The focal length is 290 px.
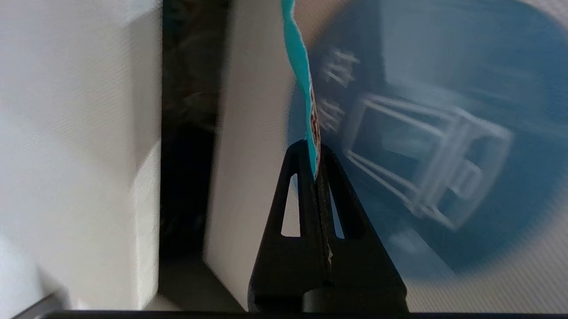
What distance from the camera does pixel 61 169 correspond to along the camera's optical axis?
0.626 feet

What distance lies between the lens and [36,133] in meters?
0.183

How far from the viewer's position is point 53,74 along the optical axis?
150mm

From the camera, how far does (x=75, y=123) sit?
0.160 m

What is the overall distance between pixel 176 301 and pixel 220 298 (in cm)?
3.9

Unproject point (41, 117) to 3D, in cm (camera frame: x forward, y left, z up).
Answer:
(17.2, 14.6, 2.7)

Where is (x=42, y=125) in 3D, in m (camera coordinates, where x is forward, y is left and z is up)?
(0.175, 0.148, 0.023)

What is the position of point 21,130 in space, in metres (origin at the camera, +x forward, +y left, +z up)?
(0.191, 0.175, 0.021)

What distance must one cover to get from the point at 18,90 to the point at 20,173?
87 millimetres

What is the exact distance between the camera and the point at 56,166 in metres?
0.193

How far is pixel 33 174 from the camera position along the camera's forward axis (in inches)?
8.37

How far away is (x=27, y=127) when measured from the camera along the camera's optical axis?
186mm

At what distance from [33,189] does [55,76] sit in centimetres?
12.4

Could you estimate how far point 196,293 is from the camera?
27.0 centimetres

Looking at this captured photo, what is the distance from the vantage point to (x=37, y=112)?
171 mm
